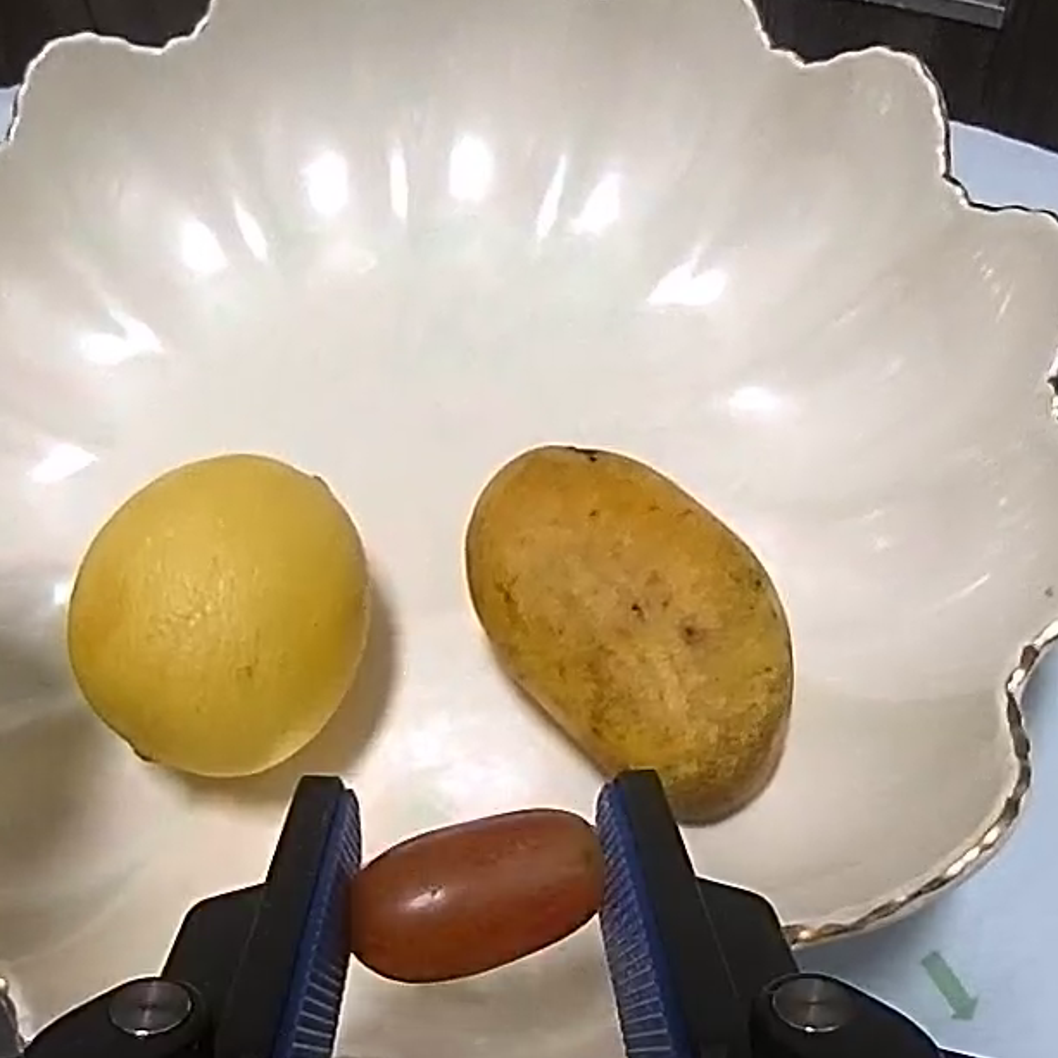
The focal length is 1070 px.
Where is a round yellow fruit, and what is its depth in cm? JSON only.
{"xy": [223, 594], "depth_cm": 17.4}
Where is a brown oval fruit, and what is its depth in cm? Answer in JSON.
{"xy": [463, 900], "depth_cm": 10.8}
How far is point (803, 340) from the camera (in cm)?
24.1
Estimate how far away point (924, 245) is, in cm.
21.5
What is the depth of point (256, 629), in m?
0.174
